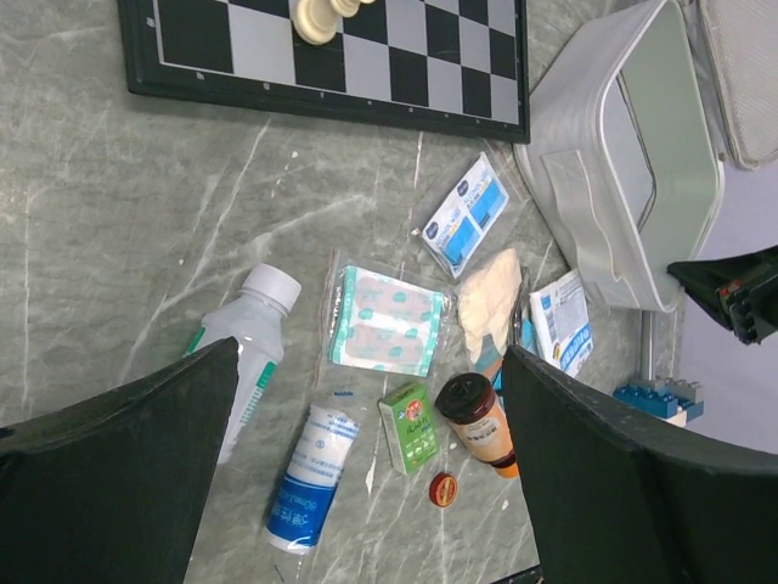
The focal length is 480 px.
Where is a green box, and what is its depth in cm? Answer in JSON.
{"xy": [406, 408], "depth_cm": 34.1}
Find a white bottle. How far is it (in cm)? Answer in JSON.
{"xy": [249, 319], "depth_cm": 24.0}
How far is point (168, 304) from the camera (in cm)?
25.0
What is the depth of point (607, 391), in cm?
57.7
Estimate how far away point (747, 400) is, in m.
0.69
